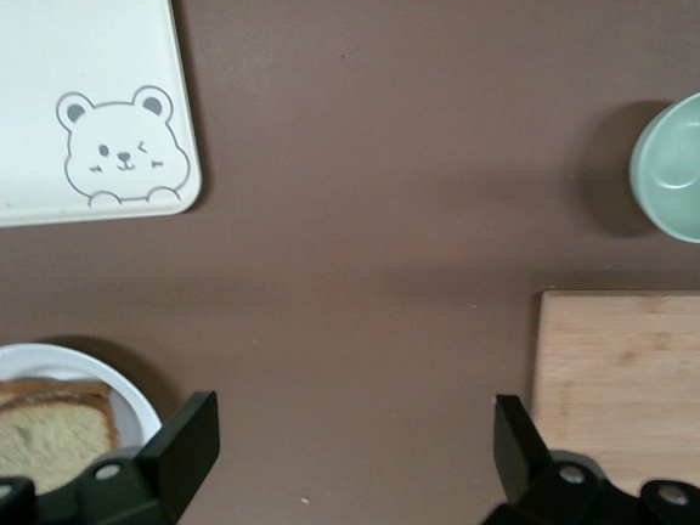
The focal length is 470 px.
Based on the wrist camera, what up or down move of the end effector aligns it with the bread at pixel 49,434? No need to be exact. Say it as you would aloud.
Down by sixteen centimetres.
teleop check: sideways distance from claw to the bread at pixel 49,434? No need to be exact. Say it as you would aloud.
Left by thirty-one centimetres.
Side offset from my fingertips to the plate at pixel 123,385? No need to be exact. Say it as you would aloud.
Left by twenty-five centimetres.
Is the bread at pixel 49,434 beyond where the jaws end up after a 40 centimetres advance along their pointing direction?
Nope.
